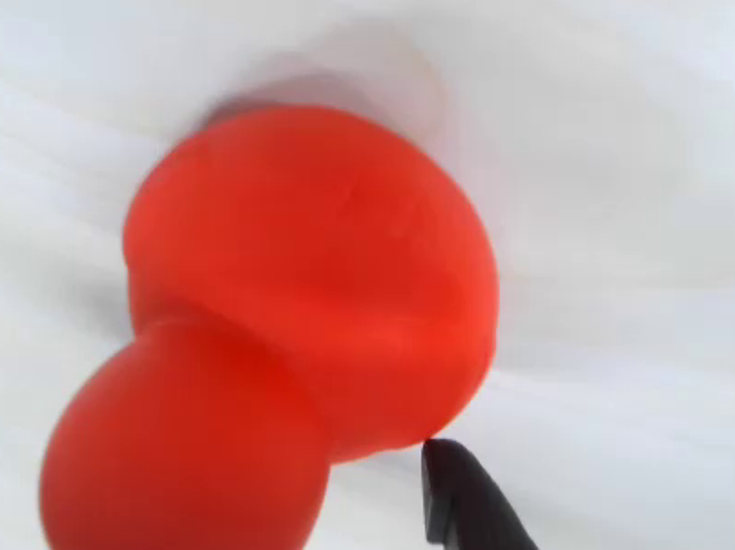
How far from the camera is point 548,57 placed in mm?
108

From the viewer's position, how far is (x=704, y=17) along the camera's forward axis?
10.2 centimetres

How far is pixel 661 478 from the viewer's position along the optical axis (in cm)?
13.6

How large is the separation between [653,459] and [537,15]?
0.089 m

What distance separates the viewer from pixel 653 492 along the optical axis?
0.138 meters

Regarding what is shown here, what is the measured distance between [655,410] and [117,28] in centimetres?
13.2

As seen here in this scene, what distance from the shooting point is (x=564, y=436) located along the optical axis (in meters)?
0.137

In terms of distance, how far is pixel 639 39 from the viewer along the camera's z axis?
104mm

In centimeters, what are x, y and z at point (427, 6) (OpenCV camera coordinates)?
(1.0, -4.6, 11.0)

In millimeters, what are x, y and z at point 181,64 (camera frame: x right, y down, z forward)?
(-38, -43, 125)

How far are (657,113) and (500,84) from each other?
2.5 cm

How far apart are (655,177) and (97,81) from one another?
11.0cm

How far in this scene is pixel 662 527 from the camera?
14.1 centimetres

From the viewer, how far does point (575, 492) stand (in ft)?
0.466

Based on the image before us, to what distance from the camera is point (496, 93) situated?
0.369 feet

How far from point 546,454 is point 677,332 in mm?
38

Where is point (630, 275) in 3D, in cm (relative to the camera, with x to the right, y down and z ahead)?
(4.7, 0.0, 12.1)
